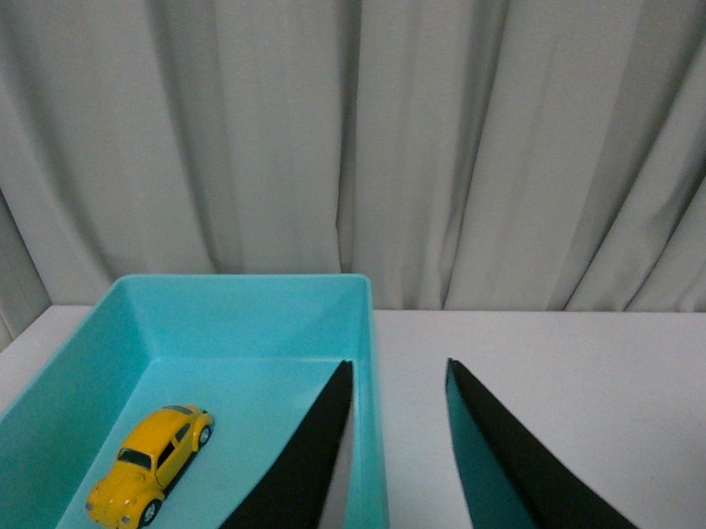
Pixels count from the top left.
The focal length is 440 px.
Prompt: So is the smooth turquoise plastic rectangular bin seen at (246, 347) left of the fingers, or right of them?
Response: Left.

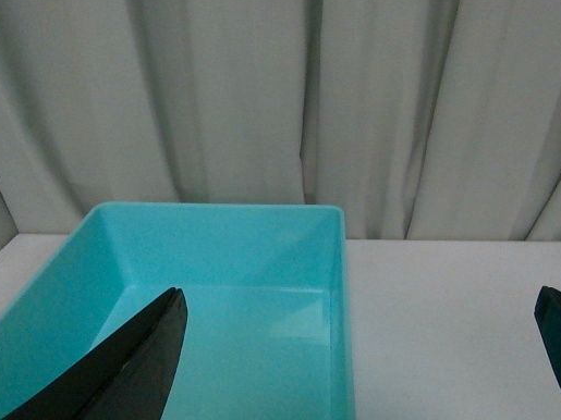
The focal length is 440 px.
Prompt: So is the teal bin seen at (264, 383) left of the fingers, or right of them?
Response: Left.

